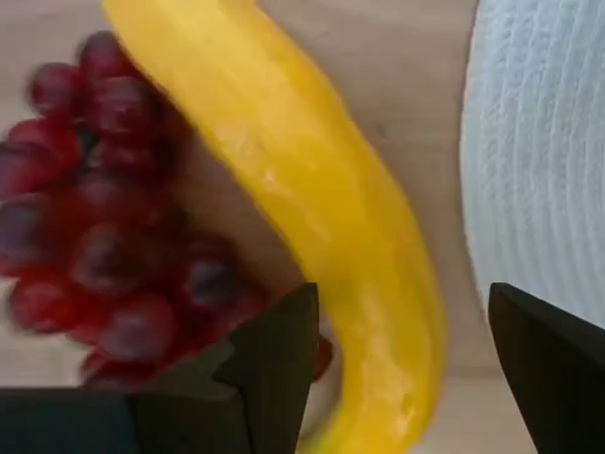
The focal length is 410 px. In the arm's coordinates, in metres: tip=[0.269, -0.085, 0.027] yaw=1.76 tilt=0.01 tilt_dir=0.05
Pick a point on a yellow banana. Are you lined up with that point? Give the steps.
Yellow banana: pixel (322, 216)
Spot straight below the gripper: (399, 298)
Gap right in the picture ≈ -0.021 m
Gap up in the picture ≈ 0.023 m
Picture right, in the arm's axes = (cos(yaw), sin(yaw)) = (cos(1.76), sin(1.76)) = (-0.188, 0.982)
Picture up, in the arm's axes = (-sin(yaw), cos(yaw)) = (-0.982, -0.188)
Move = gap right × picture right + gap up × picture up = -0.021 × (-0.188, 0.982) + 0.023 × (-0.982, -0.188) = (-0.019, -0.025) m
Goal = tip + move = (0.269, -0.085) + (-0.019, -0.025) = (0.250, -0.110) m
Distance to move = √((-0.019)² + (-0.025)²) = 0.031 m
Lined up (within 0.02 m)? 0.031 ≥ 0.02, so no
